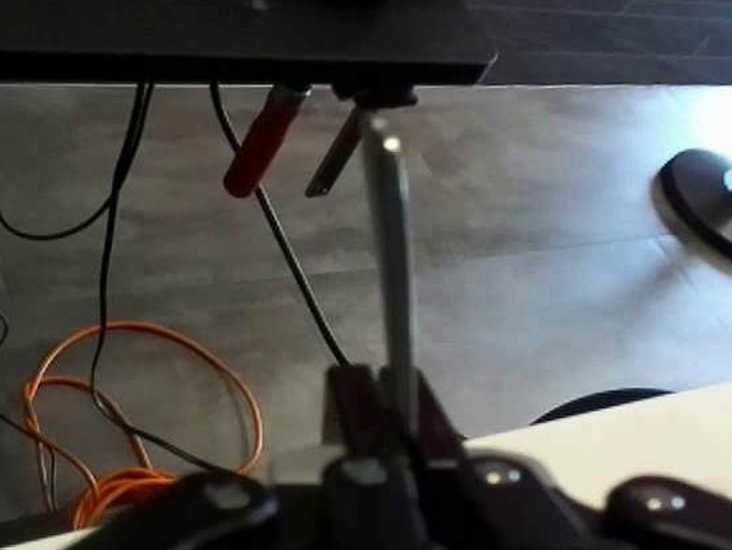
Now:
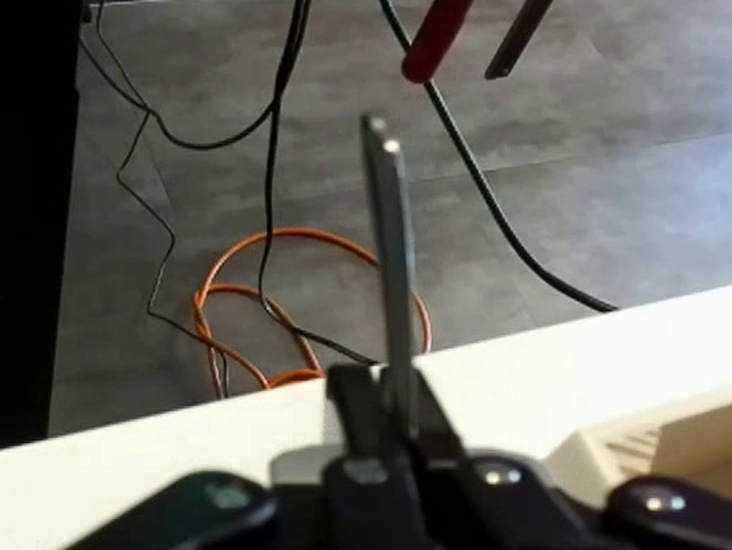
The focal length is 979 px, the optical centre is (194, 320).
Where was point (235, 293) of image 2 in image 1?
[67, 385]
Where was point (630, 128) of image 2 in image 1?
[453, 240]
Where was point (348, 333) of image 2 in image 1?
[180, 430]
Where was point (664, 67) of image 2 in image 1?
[485, 185]
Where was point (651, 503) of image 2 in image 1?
on the gripper
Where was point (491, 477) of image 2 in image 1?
on the gripper
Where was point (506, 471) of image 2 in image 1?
on the gripper
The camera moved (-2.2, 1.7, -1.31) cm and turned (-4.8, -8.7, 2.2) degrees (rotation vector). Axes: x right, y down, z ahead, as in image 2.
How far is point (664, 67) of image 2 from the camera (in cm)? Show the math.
Match in image 1: (485, 185)
Lens distortion: small
Corrected for the turn = (485, 185) rotated by (4.8, 8.7, -2.2) degrees = (655, 74)
Parallax in x = 655 − 664 = -9 px, too small to triangulate
Estimated depth ≈ 176.5 cm
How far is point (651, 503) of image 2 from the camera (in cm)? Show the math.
Match in image 1: it moves with the camera, so can't triangulate
Estimated depth ≈ 11.9 cm
